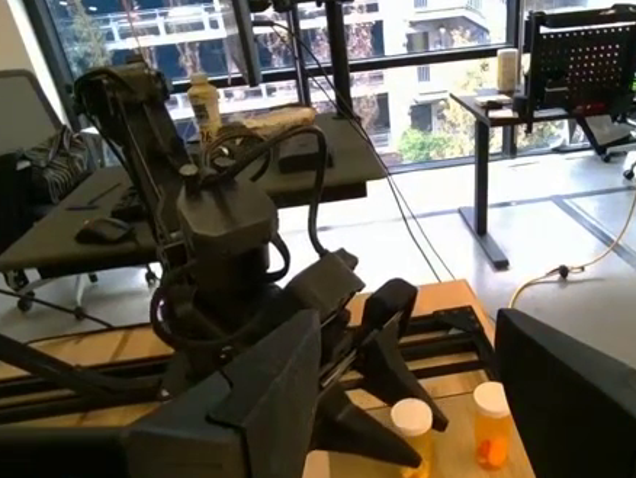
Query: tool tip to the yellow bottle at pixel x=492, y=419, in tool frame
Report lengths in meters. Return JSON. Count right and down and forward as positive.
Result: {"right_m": 0.07, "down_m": 0.16, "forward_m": 0.16}
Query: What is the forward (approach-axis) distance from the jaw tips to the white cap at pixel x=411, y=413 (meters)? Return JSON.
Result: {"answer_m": 0.15}
